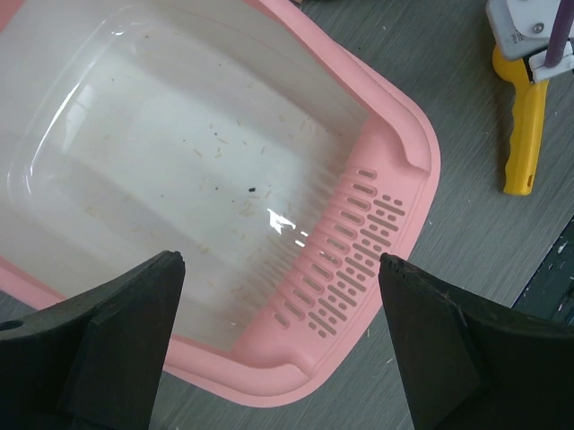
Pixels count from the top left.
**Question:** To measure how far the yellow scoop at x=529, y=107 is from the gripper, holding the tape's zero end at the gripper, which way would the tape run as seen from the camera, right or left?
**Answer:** Right.

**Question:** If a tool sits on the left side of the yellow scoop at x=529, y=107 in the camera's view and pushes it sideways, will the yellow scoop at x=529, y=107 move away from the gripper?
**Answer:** Yes.

